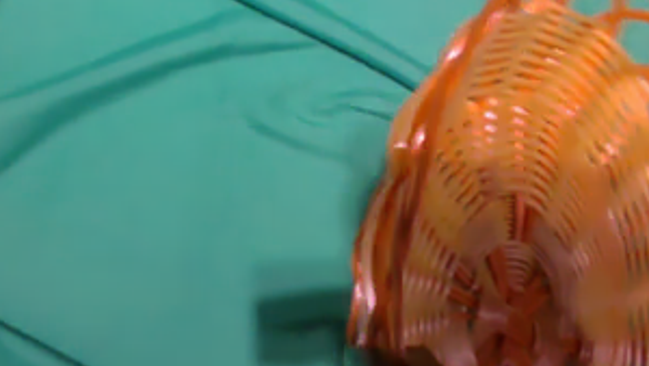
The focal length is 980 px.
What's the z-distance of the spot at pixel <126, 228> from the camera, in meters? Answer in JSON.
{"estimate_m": 0.449}
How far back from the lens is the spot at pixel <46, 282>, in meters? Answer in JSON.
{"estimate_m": 0.454}
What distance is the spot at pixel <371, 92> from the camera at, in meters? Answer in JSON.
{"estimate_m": 0.438}
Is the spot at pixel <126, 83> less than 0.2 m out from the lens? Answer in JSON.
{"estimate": false}
